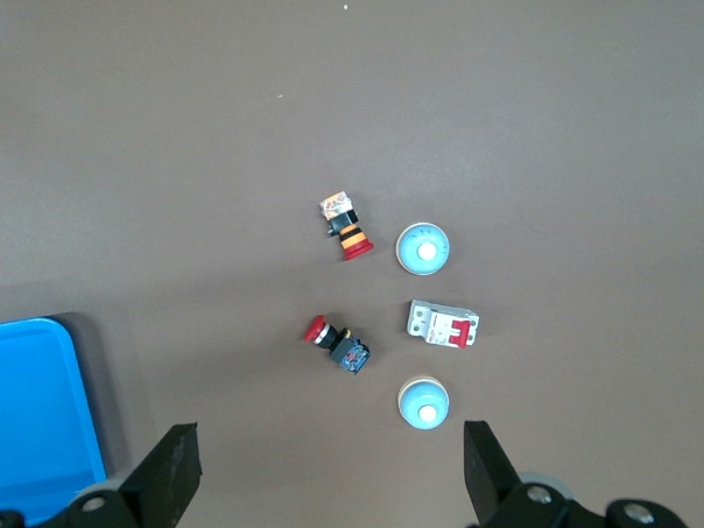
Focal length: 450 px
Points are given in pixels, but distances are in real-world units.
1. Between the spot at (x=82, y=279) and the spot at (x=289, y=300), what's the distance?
259 millimeters
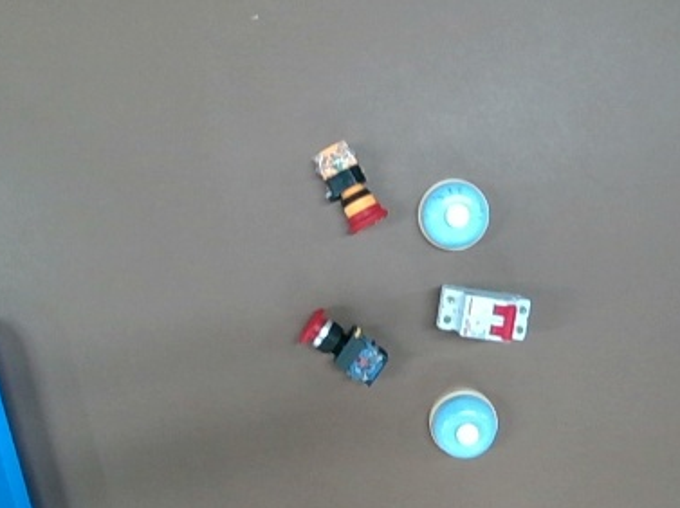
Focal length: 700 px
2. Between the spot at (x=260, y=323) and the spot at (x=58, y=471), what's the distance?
244 millimeters
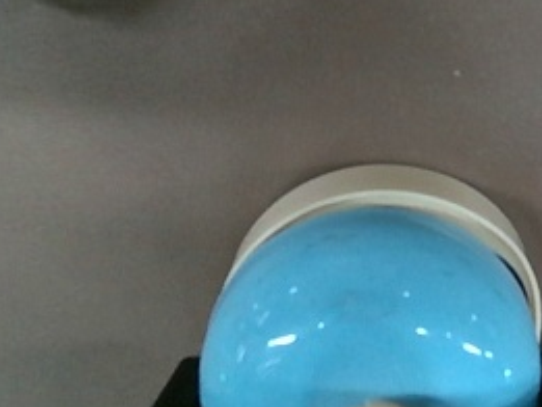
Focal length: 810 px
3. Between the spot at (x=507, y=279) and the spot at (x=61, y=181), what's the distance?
85 millimeters
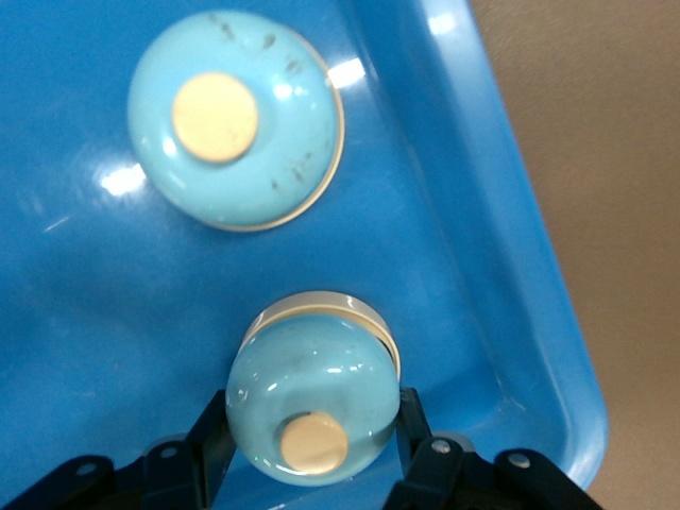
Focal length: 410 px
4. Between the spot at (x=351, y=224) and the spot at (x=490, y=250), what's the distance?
49 millimeters
